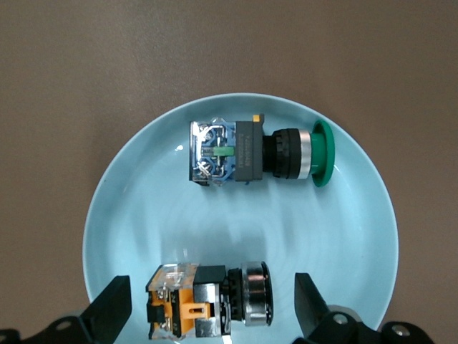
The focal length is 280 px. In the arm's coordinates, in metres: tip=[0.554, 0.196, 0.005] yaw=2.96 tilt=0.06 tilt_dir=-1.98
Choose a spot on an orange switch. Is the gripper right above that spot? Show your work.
Orange switch: pixel (207, 301)
Going straight down, the gripper lands at: (213, 280)
Error right in the picture ≈ -0.003 m
Error up in the picture ≈ -0.002 m
Picture right, in the arm's axes = (cos(yaw), sin(yaw)) = (cos(2.96), sin(2.96)) = (-0.984, 0.181)
Picture up, in the arm's axes = (-sin(yaw), cos(yaw)) = (-0.181, -0.984)
Move = error right × picture right + error up × picture up = -0.003 × (-0.984, 0.181) + (-0.002) × (-0.181, -0.984) = (0.003, 0.001) m
New position = tip + move = (0.554, 0.196) + (0.003, 0.001) = (0.557, 0.197) m
Distance to move = √(0.003² + 0.001²) = 0.003 m
Lined up (within 0.02 m)? 0.003 < 0.02, so yes
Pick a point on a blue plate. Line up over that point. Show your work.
Blue plate: pixel (143, 207)
Going straight down, the gripper lands at: (213, 280)
Error right in the picture ≈ -0.044 m
Error up in the picture ≈ 0.043 m
Picture right, in the arm's axes = (cos(yaw), sin(yaw)) = (cos(2.96), sin(2.96)) = (-0.984, 0.181)
Picture up, in the arm's axes = (-sin(yaw), cos(yaw)) = (-0.181, -0.984)
Move = error right × picture right + error up × picture up = -0.044 × (-0.984, 0.181) + 0.043 × (-0.181, -0.984) = (0.036, -0.050) m
New position = tip + move = (0.554, 0.196) + (0.036, -0.050) = (0.590, 0.146) m
Distance to move = √(0.036² + (-0.050)²) = 0.062 m
Lined up already (within 0.02 m)? 0.062 ≥ 0.02, so no
